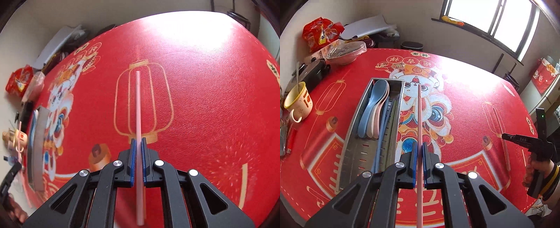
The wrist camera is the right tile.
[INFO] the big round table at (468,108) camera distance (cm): 31.2
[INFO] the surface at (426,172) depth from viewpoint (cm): 7.1
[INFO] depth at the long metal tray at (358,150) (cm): 18.8
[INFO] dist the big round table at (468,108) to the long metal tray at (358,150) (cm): 31.9
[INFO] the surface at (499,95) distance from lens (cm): 41.5
